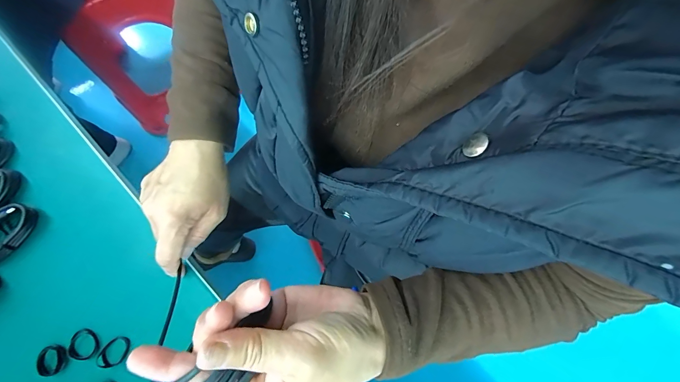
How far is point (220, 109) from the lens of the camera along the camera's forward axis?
302 millimetres

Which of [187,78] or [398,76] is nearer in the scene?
[398,76]

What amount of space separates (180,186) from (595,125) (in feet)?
0.932

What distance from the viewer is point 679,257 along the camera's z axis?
0.075 metres

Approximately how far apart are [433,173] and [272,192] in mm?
360

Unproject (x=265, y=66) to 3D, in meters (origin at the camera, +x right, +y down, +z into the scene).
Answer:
(-0.041, -0.068, 0.179)

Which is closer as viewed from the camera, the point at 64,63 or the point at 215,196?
the point at 215,196

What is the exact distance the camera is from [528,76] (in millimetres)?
119

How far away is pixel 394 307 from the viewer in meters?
0.214

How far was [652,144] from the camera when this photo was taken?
0.268 feet

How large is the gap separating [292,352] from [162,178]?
205mm

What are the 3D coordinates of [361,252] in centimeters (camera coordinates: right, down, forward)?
(2.6, 7.7, 39.6)

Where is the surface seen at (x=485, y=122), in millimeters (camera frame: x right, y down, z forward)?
(57, -27, 129)

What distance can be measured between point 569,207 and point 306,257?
94.5 cm

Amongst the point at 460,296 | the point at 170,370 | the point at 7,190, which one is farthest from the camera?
the point at 7,190

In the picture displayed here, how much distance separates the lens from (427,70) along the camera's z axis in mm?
158

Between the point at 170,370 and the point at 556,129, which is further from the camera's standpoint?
the point at 170,370

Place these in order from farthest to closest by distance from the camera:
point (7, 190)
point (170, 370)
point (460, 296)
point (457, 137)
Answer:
point (7, 190)
point (460, 296)
point (170, 370)
point (457, 137)

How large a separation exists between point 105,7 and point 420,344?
955mm

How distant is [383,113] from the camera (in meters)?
0.186

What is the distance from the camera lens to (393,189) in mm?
125

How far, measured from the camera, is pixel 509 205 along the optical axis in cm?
9.5

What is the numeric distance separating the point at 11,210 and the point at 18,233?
0.082 ft
